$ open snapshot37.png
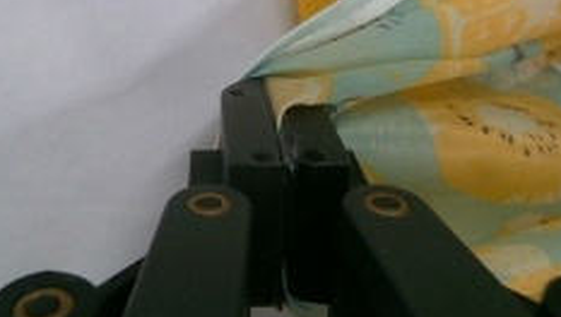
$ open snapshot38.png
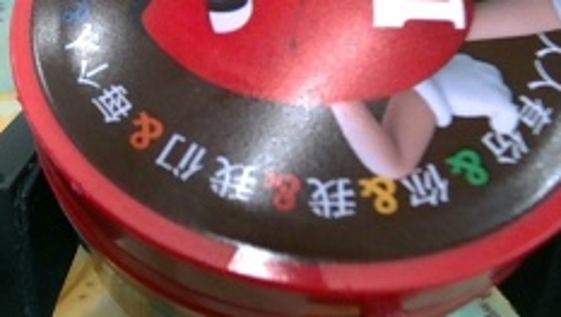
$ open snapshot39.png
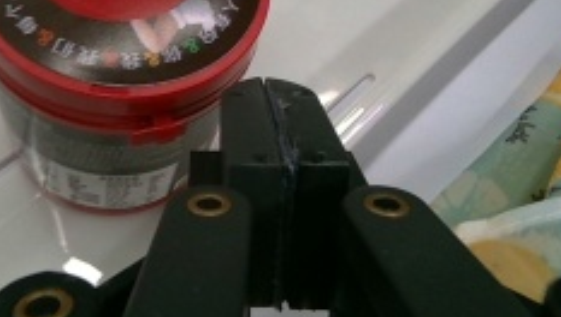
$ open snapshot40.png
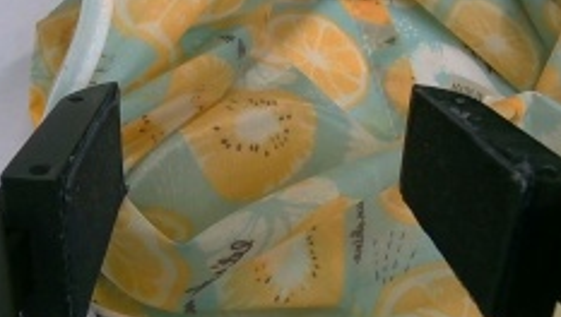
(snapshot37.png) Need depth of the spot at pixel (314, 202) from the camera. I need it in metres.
0.084 metres.
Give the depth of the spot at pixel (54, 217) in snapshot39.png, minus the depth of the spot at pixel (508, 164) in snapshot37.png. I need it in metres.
0.037 metres.
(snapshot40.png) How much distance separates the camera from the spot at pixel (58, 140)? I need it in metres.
0.078 metres.
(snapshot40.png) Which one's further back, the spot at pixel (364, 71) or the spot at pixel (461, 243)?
The spot at pixel (364, 71).
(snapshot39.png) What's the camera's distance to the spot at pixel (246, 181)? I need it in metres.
0.080 metres.
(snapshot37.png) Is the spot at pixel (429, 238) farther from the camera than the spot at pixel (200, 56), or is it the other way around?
The spot at pixel (200, 56).
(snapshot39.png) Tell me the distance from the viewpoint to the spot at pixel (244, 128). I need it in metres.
0.089 metres.
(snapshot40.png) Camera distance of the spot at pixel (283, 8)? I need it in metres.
0.220 metres.
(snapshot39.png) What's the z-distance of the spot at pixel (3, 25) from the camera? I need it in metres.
0.090 metres.
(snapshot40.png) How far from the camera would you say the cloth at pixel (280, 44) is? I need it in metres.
0.210 metres.
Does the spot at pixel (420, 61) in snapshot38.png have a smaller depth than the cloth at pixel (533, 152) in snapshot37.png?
Yes.
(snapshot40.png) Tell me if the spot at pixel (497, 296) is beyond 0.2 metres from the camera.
No.
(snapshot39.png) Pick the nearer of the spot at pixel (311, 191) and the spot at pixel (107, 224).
The spot at pixel (311, 191).
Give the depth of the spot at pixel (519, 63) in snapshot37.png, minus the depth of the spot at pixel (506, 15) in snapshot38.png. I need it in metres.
0.073 metres.
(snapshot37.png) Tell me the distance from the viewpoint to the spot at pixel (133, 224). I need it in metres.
0.110 metres.
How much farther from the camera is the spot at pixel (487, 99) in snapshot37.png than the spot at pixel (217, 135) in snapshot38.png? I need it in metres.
0.076 metres.
